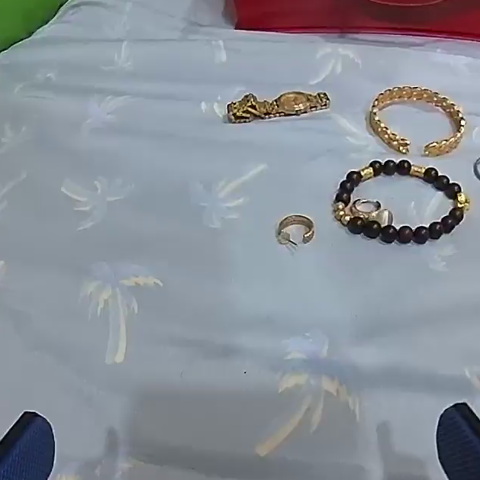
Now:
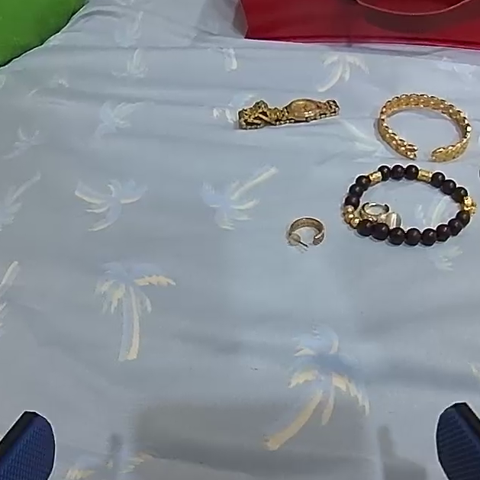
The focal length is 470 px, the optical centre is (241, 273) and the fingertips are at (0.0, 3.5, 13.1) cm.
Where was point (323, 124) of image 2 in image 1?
[314, 117]
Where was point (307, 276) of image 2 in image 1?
[298, 276]
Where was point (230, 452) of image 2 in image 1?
[220, 458]
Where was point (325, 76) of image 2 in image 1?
[316, 69]
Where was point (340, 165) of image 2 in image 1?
[331, 160]
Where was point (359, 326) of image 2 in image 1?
[351, 328]
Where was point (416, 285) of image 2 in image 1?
[409, 285]
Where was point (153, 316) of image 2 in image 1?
[140, 318]
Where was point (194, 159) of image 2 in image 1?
[182, 156]
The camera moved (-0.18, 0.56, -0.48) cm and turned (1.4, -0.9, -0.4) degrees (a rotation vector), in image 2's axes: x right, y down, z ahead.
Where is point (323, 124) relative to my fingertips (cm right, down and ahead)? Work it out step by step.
Match in image 1: (314, 117)
Lens distortion: small
Corrected for the turn = (314, 117) rotated by (-1.4, 0.9, 0.4) degrees = (322, 130)
Parallax in y = 130 - 124 = 6 px, too small to triangulate
Estimated depth ≈ 28.7 cm
Right of the camera ≈ 5.3 cm
Down from the camera ≈ -9.6 cm
From the fingertips = (right, down, depth) - fingertips = (5.3, -9.6, 28.7) - (0.0, 3.5, 13.1) = (5.3, -13.1, 15.6) cm
If I closed now, would that point be between the fingertips? no
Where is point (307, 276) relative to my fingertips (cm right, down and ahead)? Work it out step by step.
Match in image 1: (298, 276)
Lens distortion: small
Corrected for the turn = (298, 276) rotated by (-1.4, 0.9, 0.4) degrees = (305, 288)
Parallax in y = 288 - 276 = 12 px
Pixels from centre = 288 - 273 = 15 px
Depth = (focal length × move down - pixels from centre × move ahead) / parallax = (470 × 0.56 - 15 × (-0.48)) / 12 = (263.2 - (-7.2)) / 12 = 270.4 / 12 = 22.5 cm
Right of the camera = (x - centre x) × depth / focal length = (307 - 241) × 22.5 / 470 = 3.2 cm
Down from the camera = (y - centre y) × depth / focal length = (276 - 273) × 22.5 / 470 = 0.1 cm
From the fingertips = (right, down, depth) - fingertips = (3.2, 0.1, 22.5) - (0.0, 3.5, 13.1) = (3.2, -3.4, 9.4) cm
If I closed now, would that point be between the fingertips? no
